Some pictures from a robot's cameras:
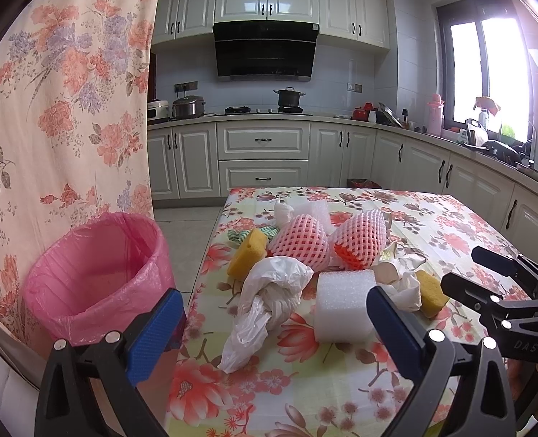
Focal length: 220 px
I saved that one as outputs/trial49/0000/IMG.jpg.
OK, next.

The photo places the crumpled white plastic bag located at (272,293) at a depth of 8.6 inches.
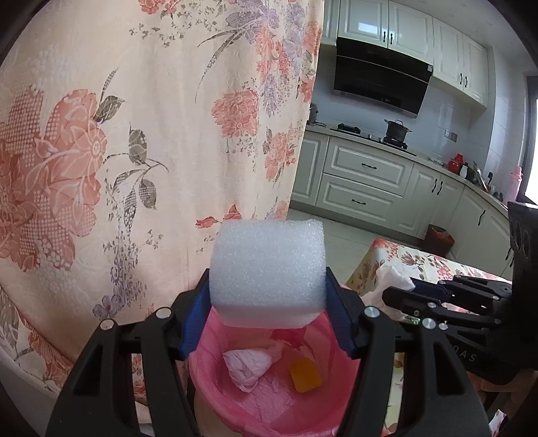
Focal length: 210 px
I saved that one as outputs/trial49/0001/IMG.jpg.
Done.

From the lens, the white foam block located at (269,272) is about 3.9 inches away.
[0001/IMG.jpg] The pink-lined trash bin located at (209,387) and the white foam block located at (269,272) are 5.9 inches apart.
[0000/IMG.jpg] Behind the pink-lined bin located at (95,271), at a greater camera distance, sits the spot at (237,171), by 58.1 inches.
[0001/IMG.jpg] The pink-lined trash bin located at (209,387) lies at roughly 5.6 inches from the camera.
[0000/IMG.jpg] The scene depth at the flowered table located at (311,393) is 6.2 inches.
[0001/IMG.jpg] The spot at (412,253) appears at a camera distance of 18.9 inches.
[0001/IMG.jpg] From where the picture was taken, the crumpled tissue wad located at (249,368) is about 11.1 inches away.
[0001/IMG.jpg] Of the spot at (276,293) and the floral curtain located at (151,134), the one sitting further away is the floral curtain located at (151,134).
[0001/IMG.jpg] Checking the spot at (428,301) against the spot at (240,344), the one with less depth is the spot at (428,301).
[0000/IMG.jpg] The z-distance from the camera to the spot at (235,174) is 70.7 inches.
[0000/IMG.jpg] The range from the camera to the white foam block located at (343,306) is 7.2 inches.
